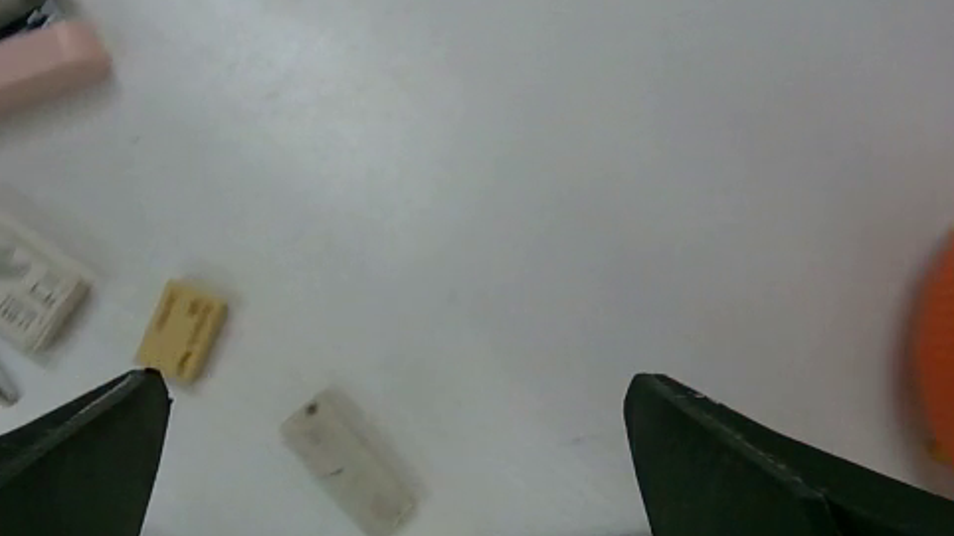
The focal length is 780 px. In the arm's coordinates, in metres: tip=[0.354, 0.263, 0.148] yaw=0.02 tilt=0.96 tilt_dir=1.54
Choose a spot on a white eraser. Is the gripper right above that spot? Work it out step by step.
White eraser: pixel (329, 446)
Spot straight below the gripper: (370, 376)
Offset right in the picture ≈ -0.015 m
Offset up in the picture ≈ -0.024 m
Picture right, in the arm's axes = (cos(yaw), sin(yaw)) = (cos(0.02), sin(0.02)) = (1.000, 0.020)
Picture up, in the arm's axes = (-sin(yaw), cos(yaw)) = (-0.020, 1.000)
Move = offset right · picture right + offset up · picture up = -0.015 · (1.000, 0.020) + (-0.024) · (-0.020, 1.000) = (-0.015, -0.024) m
New position = tip + move = (0.354, 0.263) + (-0.015, -0.024) = (0.339, 0.239) m
Length of the move = √((-0.015)² + (-0.024)²) = 0.028 m
Lined up (within 0.02 m)? 0.028 ≥ 0.02, so no
